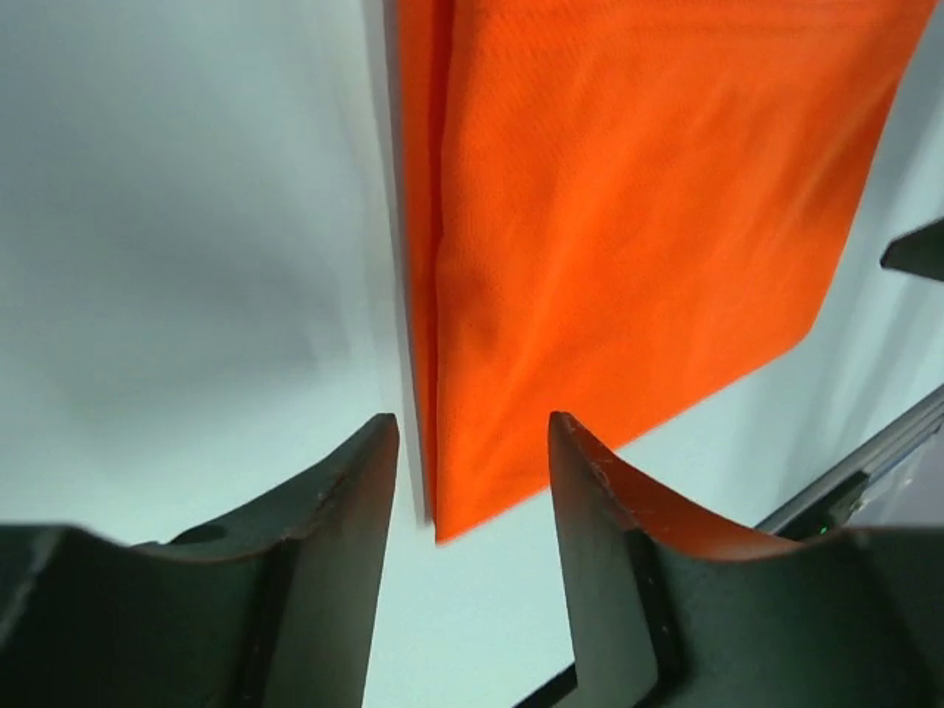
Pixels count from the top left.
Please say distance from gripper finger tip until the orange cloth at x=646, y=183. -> 9 centimetres.
